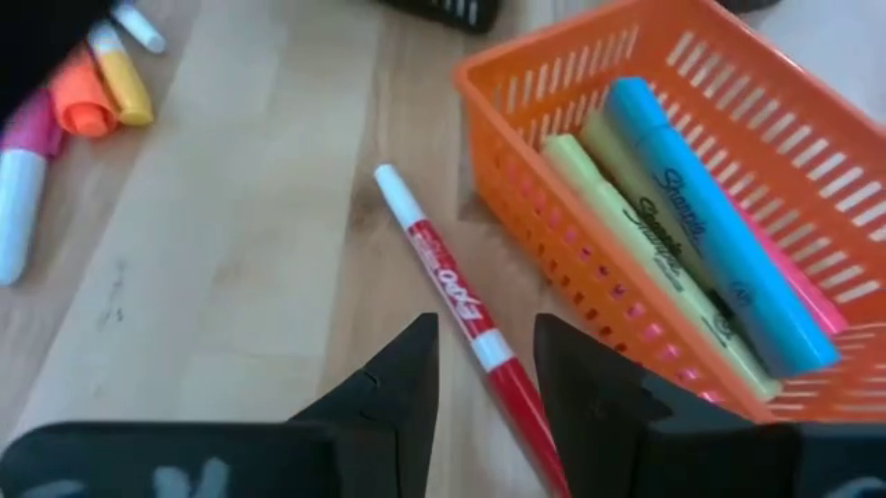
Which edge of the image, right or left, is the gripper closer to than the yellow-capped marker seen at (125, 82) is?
Right.
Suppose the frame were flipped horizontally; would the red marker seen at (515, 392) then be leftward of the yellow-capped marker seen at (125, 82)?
Yes.
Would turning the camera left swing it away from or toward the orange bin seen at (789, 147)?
Away from.
